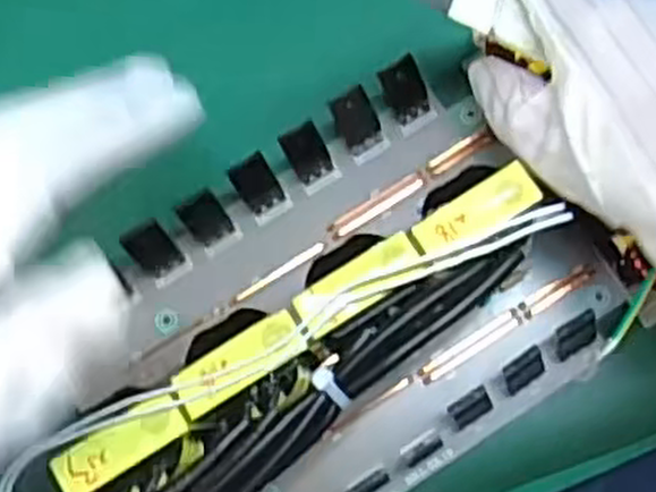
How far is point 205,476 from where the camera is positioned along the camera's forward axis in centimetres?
30.3

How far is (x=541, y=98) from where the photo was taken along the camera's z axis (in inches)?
11.51

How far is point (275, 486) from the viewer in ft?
1.12

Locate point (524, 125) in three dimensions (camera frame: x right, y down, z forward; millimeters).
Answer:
(66, -41, 295)

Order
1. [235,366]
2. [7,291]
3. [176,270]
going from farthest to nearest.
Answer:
[176,270]
[235,366]
[7,291]

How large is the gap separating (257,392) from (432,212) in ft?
0.28

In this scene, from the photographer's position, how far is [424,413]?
13.46 inches

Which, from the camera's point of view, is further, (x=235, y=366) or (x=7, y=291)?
(x=235, y=366)

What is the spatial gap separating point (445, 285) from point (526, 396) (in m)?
0.07

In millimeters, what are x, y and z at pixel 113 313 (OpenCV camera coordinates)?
(-50, 16, 216)

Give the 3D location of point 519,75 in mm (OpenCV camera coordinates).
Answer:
(67, -60, 307)

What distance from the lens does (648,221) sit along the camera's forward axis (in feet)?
0.85

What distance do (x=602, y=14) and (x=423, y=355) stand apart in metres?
0.14

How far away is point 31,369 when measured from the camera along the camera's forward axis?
0.749ft

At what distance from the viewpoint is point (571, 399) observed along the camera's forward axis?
347mm

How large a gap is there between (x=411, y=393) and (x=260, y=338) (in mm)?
75

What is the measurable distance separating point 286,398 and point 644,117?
145 millimetres

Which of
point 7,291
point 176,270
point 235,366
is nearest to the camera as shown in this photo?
point 7,291

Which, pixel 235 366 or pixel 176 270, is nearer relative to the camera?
pixel 235 366

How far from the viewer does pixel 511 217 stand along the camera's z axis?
29.4 cm

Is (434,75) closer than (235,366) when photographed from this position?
No

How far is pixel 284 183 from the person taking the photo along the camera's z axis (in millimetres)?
361

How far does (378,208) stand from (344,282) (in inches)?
2.60
